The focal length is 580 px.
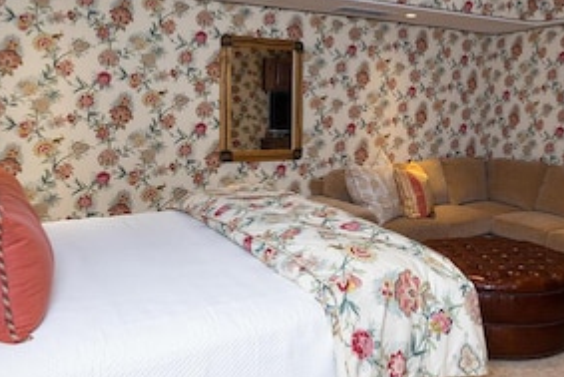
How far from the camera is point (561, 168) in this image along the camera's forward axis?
4.73 m

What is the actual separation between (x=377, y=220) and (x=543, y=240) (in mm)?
1243

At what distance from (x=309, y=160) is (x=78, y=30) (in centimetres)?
186

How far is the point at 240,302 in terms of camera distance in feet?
6.29

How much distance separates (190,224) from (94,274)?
92 centimetres

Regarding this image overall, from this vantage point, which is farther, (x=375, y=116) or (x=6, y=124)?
(x=375, y=116)

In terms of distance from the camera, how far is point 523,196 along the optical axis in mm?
4935

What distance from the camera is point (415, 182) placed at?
4510mm

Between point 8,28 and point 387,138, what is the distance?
9.54 ft

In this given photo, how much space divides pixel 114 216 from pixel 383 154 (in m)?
2.31

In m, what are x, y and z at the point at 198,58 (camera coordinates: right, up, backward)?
(-0.56, 0.90, -4.02)

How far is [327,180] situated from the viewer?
14.7 ft

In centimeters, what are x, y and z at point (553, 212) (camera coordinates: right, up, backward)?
(228, -20, -465)

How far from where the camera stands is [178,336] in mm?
1731

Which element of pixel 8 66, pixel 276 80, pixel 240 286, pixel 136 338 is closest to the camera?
pixel 136 338

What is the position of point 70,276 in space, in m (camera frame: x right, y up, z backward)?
(-0.76, -0.31, -2.28)

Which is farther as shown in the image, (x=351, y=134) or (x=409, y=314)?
(x=351, y=134)

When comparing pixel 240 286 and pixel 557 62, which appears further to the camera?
pixel 557 62

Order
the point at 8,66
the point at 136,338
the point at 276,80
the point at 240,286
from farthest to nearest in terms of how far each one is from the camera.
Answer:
the point at 276,80, the point at 8,66, the point at 240,286, the point at 136,338

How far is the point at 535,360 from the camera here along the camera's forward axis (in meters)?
3.12

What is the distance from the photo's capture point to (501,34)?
5.27m

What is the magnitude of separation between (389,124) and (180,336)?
3554 mm

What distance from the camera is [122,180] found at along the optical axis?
3939mm
